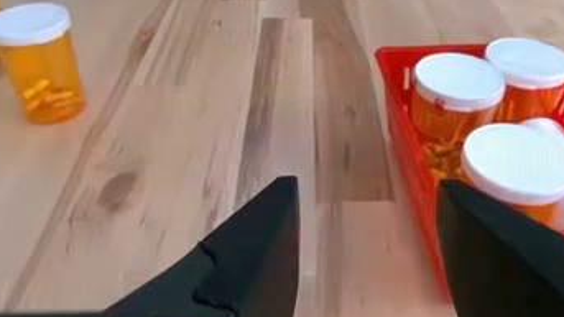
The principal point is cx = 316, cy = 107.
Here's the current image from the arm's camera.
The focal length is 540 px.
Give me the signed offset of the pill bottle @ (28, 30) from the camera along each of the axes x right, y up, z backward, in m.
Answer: -0.173, 0.045, -0.309
